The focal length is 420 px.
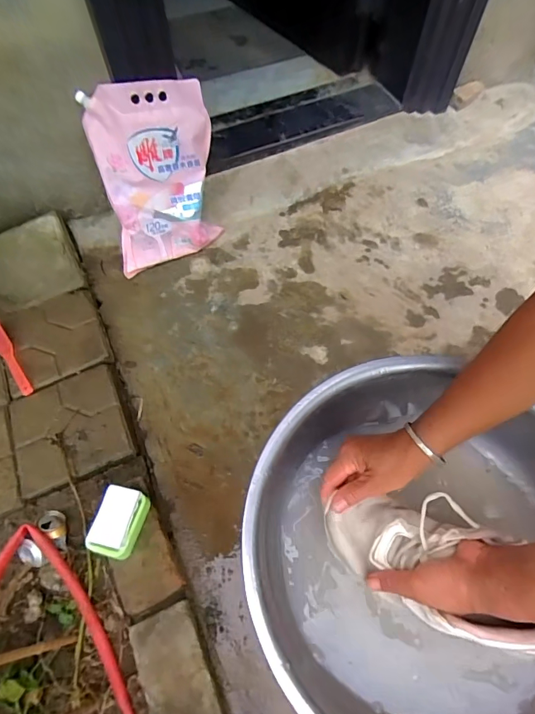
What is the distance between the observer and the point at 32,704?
2.356ft

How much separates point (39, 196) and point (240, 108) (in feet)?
2.369

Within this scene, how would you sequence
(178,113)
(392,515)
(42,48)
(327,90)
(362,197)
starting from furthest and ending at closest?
(327,90) > (362,197) > (178,113) > (42,48) > (392,515)

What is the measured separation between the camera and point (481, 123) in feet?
4.632

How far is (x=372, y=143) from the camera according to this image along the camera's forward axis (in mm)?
1362

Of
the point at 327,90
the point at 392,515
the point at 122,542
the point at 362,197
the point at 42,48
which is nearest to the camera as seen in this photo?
the point at 392,515

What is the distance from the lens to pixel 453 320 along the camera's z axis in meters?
1.101

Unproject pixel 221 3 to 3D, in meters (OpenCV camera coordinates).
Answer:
(-0.211, -1.631, 1.904)

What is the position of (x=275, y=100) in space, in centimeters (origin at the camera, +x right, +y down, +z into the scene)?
(2.8, -91.1, 147.0)

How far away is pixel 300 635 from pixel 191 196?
1036mm

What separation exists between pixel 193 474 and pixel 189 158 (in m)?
0.795

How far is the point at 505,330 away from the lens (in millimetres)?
376

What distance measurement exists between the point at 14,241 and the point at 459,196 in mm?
1320

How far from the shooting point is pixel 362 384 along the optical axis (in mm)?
454

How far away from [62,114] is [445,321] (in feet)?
3.550

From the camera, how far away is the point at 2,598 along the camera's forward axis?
829mm

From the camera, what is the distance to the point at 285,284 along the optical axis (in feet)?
3.810

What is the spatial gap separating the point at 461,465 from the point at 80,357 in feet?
2.897

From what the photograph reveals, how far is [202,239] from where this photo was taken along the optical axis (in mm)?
1180

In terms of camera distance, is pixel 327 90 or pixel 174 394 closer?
pixel 174 394

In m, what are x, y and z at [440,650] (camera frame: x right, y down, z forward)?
(0.169, 0.286, 0.410)

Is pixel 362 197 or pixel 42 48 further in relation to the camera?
pixel 362 197

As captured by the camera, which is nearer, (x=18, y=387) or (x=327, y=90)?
(x=18, y=387)
